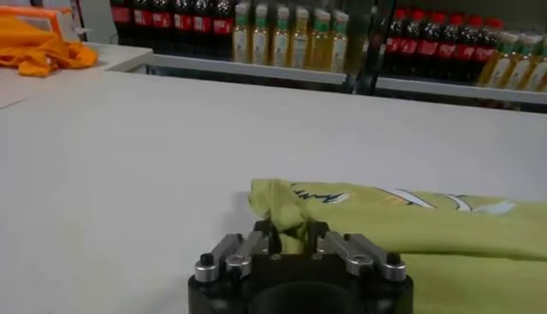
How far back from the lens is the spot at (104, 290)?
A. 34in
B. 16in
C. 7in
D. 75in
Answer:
C. 7in
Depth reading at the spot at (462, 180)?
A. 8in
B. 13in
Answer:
B. 13in
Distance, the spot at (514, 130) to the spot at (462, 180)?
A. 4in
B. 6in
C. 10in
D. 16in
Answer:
C. 10in
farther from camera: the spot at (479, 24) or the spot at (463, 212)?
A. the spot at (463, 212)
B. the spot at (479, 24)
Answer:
B. the spot at (479, 24)
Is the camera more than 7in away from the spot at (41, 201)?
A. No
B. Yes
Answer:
B. Yes
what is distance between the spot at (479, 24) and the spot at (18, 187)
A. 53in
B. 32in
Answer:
A. 53in
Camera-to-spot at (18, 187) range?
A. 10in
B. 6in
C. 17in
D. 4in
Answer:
A. 10in
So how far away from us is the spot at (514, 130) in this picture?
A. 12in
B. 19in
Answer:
B. 19in
